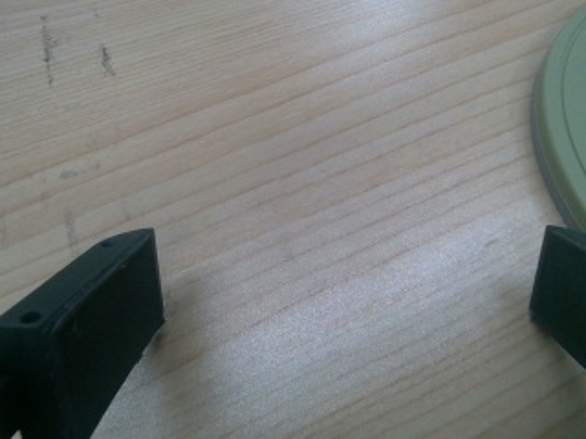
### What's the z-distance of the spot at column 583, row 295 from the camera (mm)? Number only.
68

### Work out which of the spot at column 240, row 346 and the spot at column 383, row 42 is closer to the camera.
spot at column 240, row 346

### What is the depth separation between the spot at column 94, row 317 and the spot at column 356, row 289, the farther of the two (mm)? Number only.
39

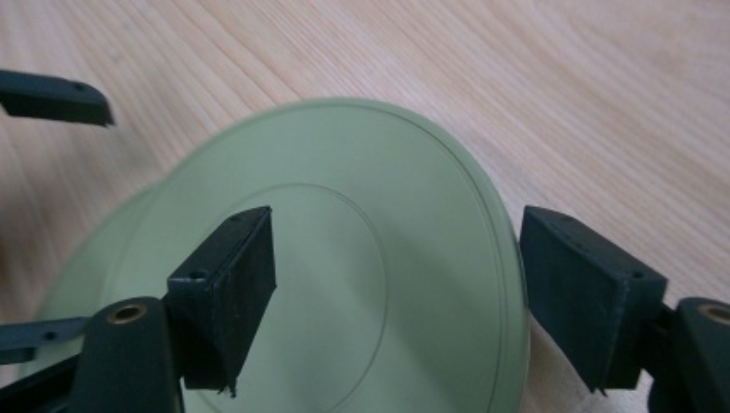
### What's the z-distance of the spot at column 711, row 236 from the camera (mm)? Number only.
116

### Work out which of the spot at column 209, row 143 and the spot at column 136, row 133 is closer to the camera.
spot at column 209, row 143

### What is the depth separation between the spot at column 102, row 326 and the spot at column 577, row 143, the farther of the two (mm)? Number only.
76

